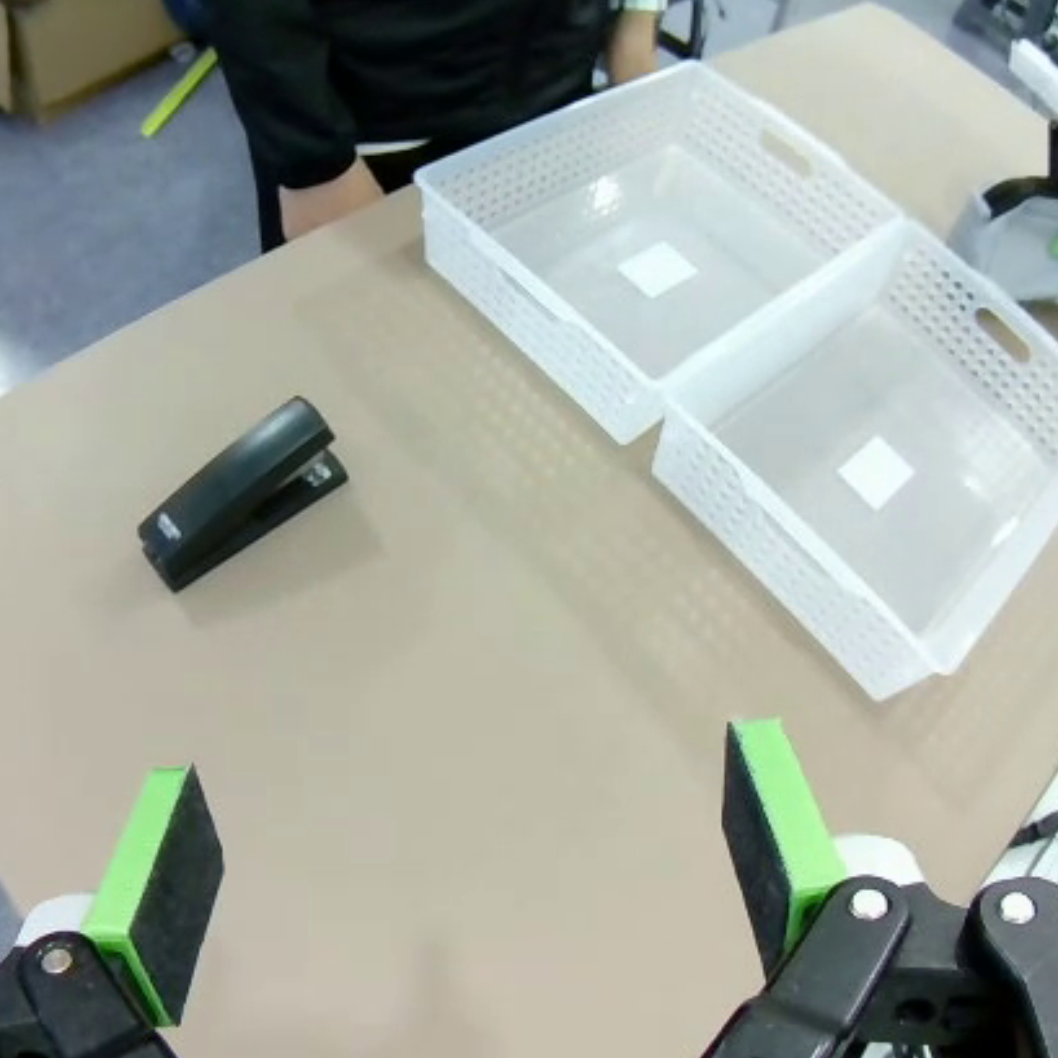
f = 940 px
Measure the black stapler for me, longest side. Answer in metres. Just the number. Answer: 0.1
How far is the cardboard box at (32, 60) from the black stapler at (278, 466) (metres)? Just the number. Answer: 2.0
